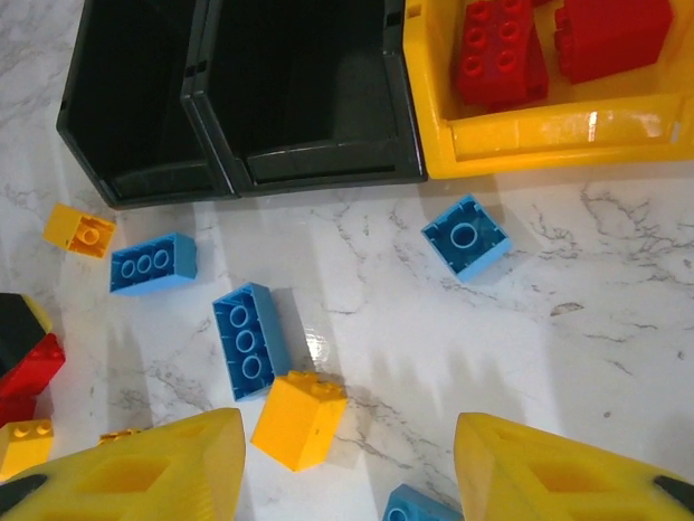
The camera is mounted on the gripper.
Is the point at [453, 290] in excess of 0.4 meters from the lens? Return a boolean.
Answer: false
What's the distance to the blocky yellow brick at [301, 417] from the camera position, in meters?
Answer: Somewhere near 0.223 meters.
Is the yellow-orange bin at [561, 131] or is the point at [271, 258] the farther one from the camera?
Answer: Probably the point at [271, 258].
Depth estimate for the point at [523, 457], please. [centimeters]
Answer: I'd estimate 6.9 centimeters.
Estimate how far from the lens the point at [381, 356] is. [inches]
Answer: Estimated at 9.7 inches.
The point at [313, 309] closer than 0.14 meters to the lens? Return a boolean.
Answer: false
